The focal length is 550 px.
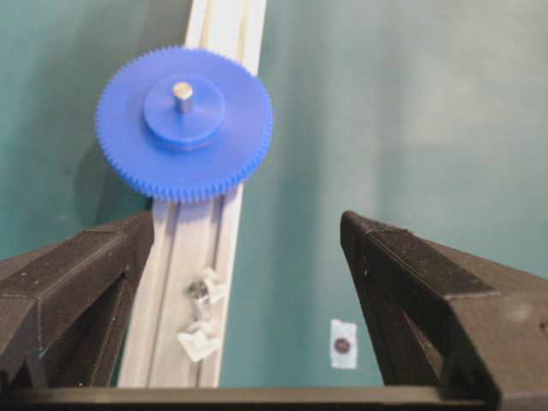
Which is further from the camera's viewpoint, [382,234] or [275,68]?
[275,68]

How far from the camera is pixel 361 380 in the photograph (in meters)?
0.35

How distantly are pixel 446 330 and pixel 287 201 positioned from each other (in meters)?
0.32

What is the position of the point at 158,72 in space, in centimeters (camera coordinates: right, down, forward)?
(-7.0, -8.7, 36.5)

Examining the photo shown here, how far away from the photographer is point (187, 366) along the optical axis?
0.33m

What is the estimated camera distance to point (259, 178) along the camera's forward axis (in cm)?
42.1

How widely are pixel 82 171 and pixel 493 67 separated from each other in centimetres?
36.3

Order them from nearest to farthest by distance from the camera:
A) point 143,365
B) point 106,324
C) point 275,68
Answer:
1. point 106,324
2. point 143,365
3. point 275,68

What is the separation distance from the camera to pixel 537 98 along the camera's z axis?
47.5 cm

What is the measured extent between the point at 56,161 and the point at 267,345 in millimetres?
207

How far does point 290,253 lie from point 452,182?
0.14 metres

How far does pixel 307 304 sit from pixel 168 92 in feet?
0.56

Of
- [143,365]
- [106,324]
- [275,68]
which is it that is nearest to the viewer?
[106,324]

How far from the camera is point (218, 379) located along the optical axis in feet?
1.13

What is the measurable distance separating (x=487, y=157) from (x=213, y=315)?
0.852 feet

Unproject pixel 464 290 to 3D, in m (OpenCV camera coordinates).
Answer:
(0.036, 0.016, 0.098)

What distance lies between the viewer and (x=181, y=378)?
0.33 meters

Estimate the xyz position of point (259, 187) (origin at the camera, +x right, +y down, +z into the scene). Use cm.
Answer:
(-0.4, -1.1, 41.8)

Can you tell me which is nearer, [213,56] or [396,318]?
[396,318]

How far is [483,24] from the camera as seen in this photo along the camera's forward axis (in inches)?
19.81

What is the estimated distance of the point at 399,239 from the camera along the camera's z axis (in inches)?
5.20

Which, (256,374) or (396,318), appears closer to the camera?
(396,318)

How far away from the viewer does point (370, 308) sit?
5.53 inches
